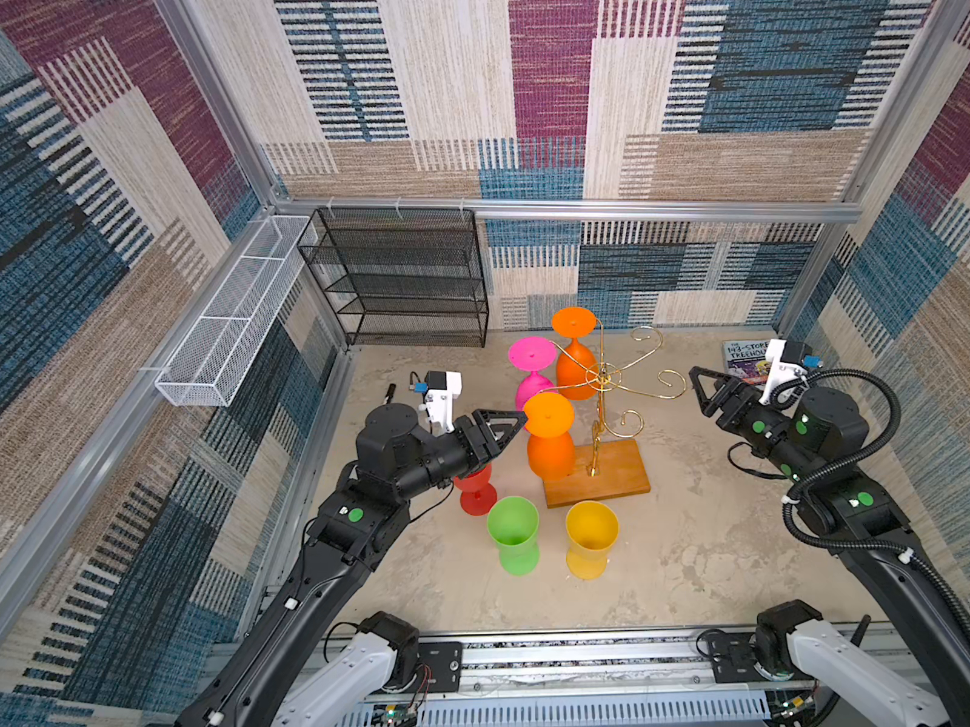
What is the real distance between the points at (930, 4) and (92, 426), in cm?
136.1
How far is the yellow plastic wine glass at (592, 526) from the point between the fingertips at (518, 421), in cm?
25.9
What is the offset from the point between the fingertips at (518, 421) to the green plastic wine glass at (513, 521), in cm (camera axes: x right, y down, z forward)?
-1.5, 18.5, 12.4
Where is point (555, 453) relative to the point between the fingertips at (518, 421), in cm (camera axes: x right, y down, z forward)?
5.5, 5.8, 7.1
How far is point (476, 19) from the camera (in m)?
0.723
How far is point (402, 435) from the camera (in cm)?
49.8
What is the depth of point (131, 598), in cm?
62.9
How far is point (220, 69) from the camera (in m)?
0.772
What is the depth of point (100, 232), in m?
0.590
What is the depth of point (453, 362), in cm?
117.9
